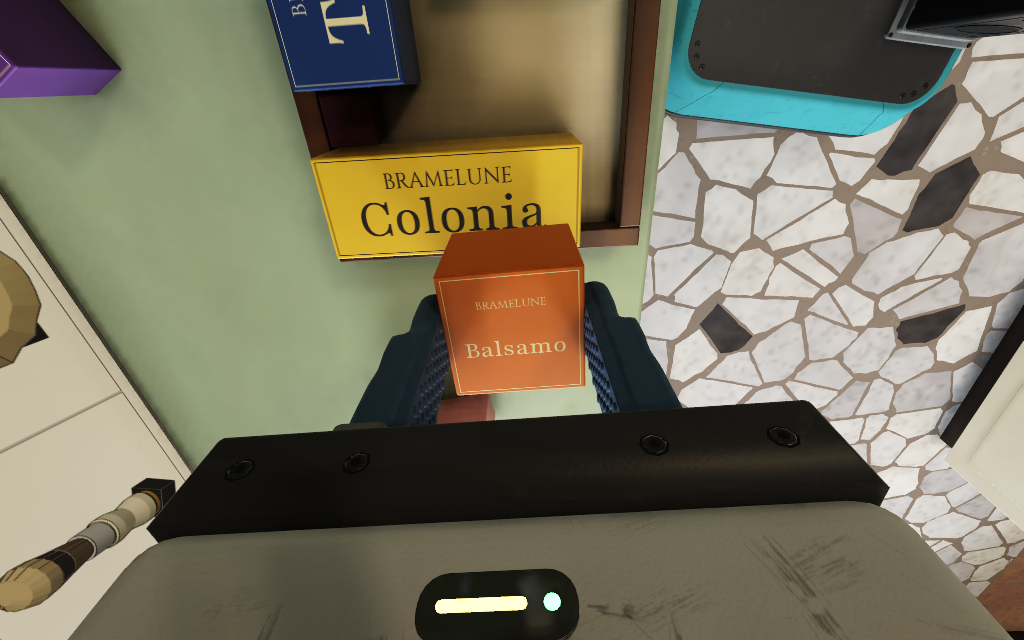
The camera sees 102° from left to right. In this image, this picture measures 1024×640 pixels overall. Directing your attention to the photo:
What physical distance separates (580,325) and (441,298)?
4.9 cm

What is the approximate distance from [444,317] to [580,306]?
0.047 meters

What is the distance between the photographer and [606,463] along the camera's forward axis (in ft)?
0.218

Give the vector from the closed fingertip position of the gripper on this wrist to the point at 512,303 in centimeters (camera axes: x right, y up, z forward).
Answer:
(-0.1, 0.2, -2.3)

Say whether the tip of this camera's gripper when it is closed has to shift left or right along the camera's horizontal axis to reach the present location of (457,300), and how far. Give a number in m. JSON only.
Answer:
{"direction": "left", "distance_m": 0.019}

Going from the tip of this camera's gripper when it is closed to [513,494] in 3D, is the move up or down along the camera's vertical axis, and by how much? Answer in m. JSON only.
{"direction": "down", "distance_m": 0.030}

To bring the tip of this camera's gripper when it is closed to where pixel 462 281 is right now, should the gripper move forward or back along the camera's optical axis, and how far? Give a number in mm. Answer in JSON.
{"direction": "back", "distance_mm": 27}

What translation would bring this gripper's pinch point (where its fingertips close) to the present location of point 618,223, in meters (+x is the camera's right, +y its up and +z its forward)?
(0.061, 0.053, 0.080)

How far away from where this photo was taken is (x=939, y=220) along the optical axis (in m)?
1.033

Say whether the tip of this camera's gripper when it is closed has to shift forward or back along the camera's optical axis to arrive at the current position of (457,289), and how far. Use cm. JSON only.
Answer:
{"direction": "back", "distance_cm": 2.6}

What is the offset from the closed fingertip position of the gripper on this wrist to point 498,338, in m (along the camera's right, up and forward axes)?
(-0.006, -0.010, -0.016)

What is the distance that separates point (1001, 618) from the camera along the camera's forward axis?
1986 millimetres

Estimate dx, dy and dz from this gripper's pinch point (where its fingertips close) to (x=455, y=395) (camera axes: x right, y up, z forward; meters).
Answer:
(-0.047, -0.066, 0.178)

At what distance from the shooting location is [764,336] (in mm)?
1205

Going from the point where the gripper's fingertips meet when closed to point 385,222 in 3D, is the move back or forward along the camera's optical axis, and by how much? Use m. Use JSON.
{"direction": "forward", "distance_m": 0.047}

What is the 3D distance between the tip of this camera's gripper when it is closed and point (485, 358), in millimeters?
24

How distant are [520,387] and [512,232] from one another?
0.062 metres

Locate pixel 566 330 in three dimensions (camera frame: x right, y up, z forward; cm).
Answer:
(1.9, -0.4, 14.6)

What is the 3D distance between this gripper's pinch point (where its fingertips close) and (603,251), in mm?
136

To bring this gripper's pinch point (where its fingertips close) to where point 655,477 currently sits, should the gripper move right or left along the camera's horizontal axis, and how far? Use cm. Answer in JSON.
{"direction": "right", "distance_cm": 2.1}
